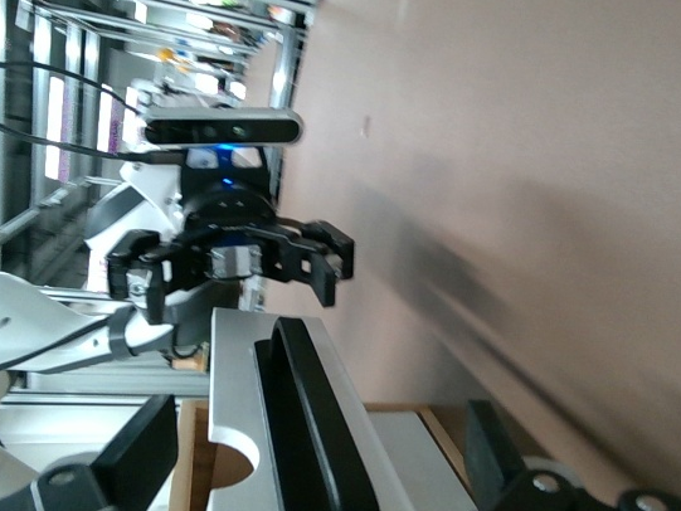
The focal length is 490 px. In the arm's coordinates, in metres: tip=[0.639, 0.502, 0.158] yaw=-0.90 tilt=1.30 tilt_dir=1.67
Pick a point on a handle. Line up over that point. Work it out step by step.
Handle: pixel (317, 431)
Going straight down, the gripper lands at: (673, 410)
Gap right in the picture ~ -0.006 m
Gap up in the picture ~ -0.006 m
Picture right, in the arm's axes = (cos(yaw), sin(yaw)) = (cos(-0.90), sin(-0.90)) = (0.622, -0.783)
Picture up, in the arm's axes = (-sin(yaw), cos(yaw)) = (0.783, 0.622)
Move = gap right * picture right + gap up * picture up = -0.006 * (0.622, -0.783) + (-0.006) * (0.783, 0.622) = (-0.008, 0.001) m
Target = tip + move = (0.639, 0.502) + (-0.008, 0.001) = (0.631, 0.503) m
Distance to move = sqrt((-0.008)**2 + 0.001**2) = 0.008 m
Already lined up (within 0.02 m)? 0.008 < 0.02, so yes
